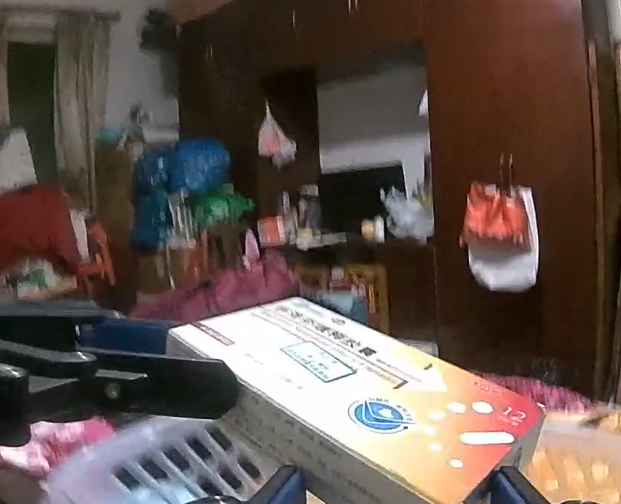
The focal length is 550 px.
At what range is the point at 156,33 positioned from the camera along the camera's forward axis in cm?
400.3

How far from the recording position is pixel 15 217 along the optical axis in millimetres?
2892

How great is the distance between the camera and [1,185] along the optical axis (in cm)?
285.9

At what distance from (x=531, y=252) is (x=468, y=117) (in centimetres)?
68.0

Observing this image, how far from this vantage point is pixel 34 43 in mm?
3425

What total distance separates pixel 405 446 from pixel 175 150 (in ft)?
11.241

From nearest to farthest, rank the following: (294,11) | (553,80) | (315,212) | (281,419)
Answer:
(281,419), (553,80), (294,11), (315,212)

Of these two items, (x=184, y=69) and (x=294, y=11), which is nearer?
(x=294, y=11)

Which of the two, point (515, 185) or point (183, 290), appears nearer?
point (183, 290)

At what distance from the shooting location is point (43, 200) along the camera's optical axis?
10.241 feet

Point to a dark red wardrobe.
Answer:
(502, 146)

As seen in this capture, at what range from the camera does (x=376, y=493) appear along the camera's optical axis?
122 mm

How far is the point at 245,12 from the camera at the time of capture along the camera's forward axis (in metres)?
3.275

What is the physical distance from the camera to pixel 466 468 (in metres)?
0.123

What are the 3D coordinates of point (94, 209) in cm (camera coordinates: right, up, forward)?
(-153.7, 34.0, 376.1)

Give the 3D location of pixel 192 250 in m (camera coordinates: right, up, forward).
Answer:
(-0.681, 0.020, 3.188)

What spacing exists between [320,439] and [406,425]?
0.075ft

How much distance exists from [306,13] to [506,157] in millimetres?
1439
